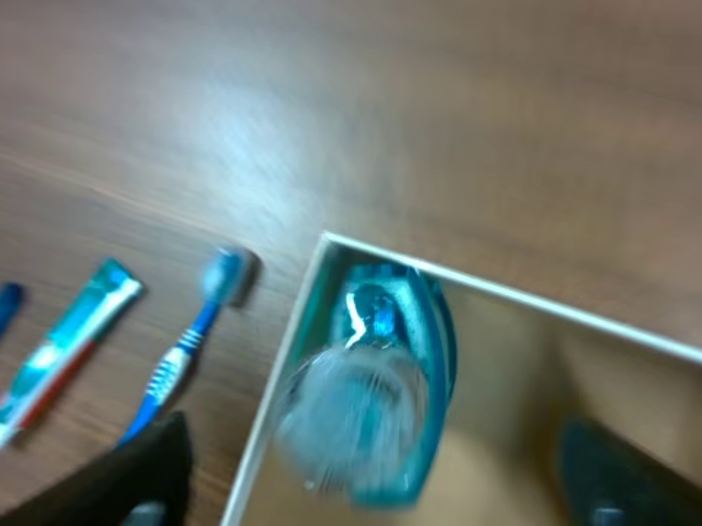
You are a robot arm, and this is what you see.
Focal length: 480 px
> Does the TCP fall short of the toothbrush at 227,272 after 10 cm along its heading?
yes
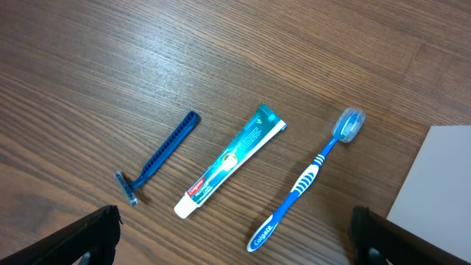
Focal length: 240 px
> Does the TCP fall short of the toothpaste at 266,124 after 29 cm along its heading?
no
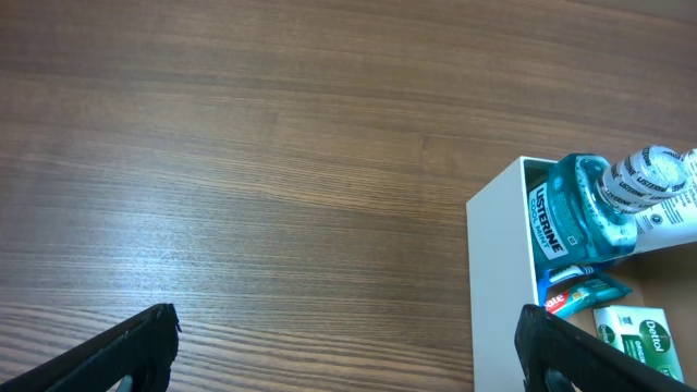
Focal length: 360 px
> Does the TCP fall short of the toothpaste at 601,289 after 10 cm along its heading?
yes
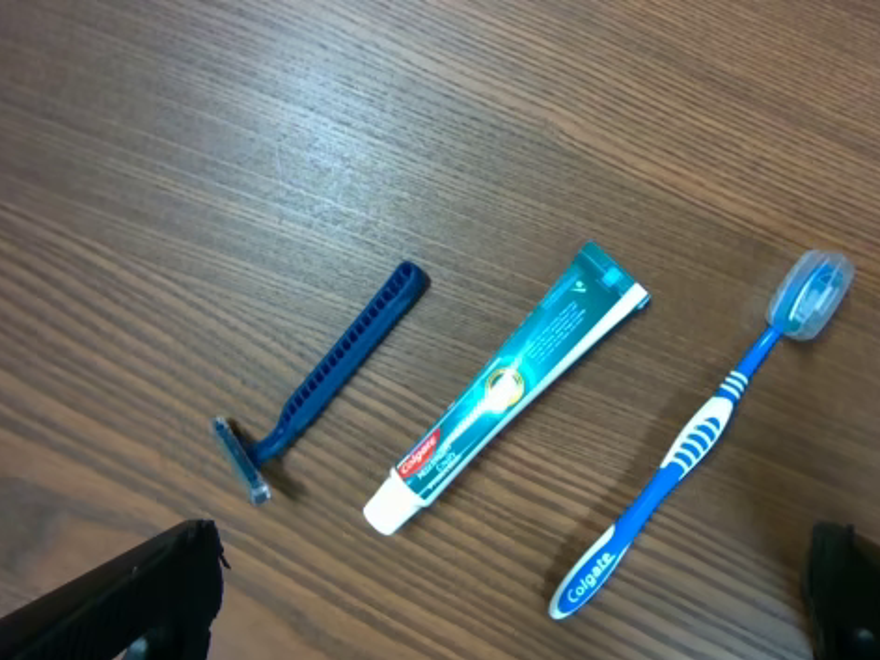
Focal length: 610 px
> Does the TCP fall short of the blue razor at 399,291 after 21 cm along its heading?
no
